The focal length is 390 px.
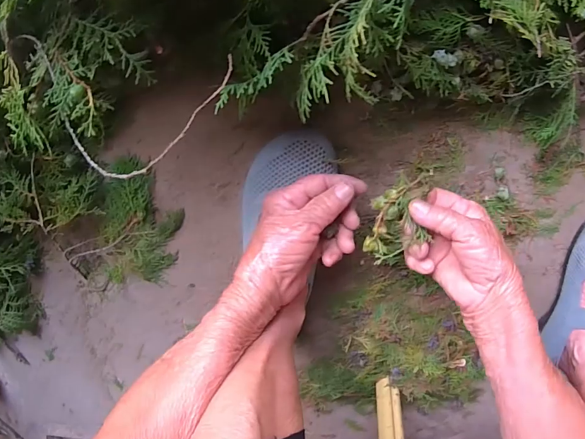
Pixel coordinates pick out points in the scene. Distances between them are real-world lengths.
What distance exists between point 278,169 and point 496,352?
263 millimetres

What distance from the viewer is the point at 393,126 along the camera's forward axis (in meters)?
0.381

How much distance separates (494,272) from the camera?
0.884 ft

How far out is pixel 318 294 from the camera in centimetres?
46.4

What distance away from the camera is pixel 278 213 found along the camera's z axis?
0.314 meters

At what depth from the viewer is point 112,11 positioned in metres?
0.214

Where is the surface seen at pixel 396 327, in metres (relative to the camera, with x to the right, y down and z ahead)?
(0.125, 0.131, 0.448)

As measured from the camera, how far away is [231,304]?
0.284 meters

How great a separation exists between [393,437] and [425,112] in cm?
38.0

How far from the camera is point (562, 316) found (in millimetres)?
398

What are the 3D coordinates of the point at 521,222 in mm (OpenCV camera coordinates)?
(266, 0, 398)

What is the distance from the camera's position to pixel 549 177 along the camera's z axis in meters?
0.375

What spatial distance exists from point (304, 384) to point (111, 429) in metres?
0.336

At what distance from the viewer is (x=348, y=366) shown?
489 mm

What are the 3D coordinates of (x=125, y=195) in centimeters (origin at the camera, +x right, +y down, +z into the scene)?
(-20.0, -3.1, 43.1)
